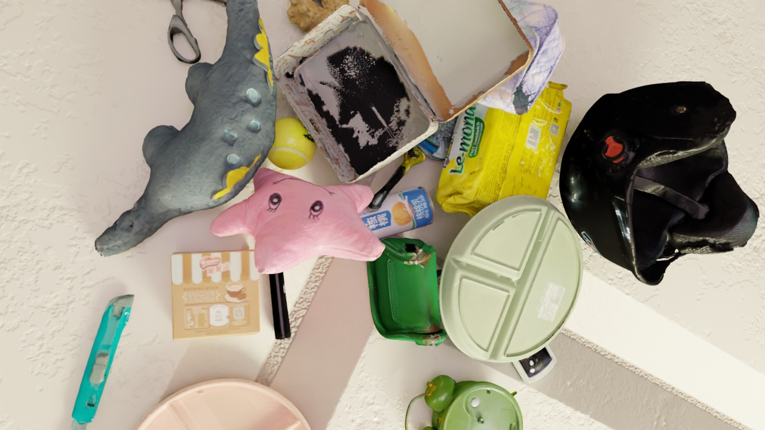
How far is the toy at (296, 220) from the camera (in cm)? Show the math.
Opposite edges: (210, 225), (369, 204)
Actual size parallel to the image plane ≈ 18.0 cm
Apparent size = √((369 − 210)² + (225 − 204)²) = 160 px
Focal length ≈ 550 px
Distance = focal length × actual size / apparent size = 550 × 18.0 / 160 = 61.9 cm
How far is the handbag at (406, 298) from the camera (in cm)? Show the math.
Opposite edges: (404, 238), (417, 344)
Actual size parallel to the image plane ≈ 13.3 cm
Apparent size = √((417 − 404)² + (344 − 238)²) = 107 px
Distance = focal length × actual size / apparent size = 550 × 13.3 / 107 = 68.4 cm
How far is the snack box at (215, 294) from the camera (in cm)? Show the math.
Opposite edges: (215, 251), (215, 336)
Actual size parallel to the image plane ≈ 9.8 cm
Apparent size = 336 − 251 = 85 px
Distance = focal length × actual size / apparent size = 550 × 9.8 / 85 = 63.4 cm
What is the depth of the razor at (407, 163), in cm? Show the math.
Opposite edges: (433, 140), (366, 209)
Actual size parallel to the image plane ≈ 12.5 cm
Apparent size = √((433 − 366)² + (209 − 140)²) = 96 px
Distance = focal length × actual size / apparent size = 550 × 12.5 / 96 = 71.6 cm
